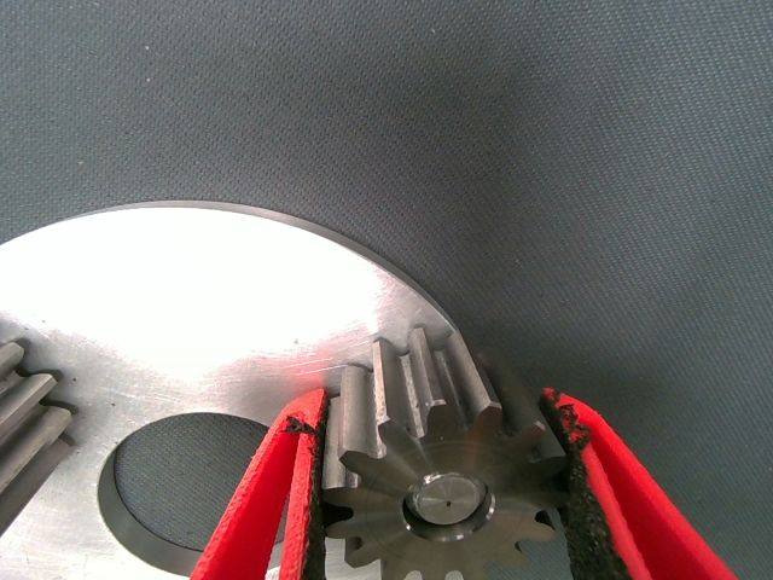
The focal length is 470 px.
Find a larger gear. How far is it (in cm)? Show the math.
Location: (441, 462)
Opposite edges: (326, 454), (563, 454)
Size in pixels = 563 − 326 = 237 px
Real size ≈ 4.0 cm
Distance from the camera = focal length × real size / size in pixels = 470 × 4.0 / 237 = 7.9 cm
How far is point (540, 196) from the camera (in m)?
0.086
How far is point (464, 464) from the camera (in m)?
0.075
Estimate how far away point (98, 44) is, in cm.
6.8
